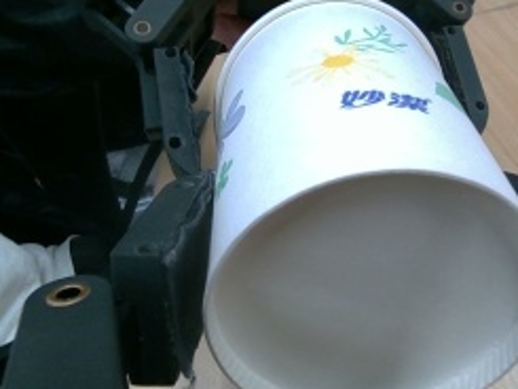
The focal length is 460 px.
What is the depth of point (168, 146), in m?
0.130
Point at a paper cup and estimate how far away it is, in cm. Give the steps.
Location: (377, 299)
Edges: (206, 300), (480, 140)
Apparent span = √((480 - 206)² + (300 - 140)²) = 317 px
True span ≈ 4.8 cm
Distance from the camera = focal length · true span / apparent span = 460 · 4.8 / 317 = 7.0 cm
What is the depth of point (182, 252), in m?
0.069
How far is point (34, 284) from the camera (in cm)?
28.8
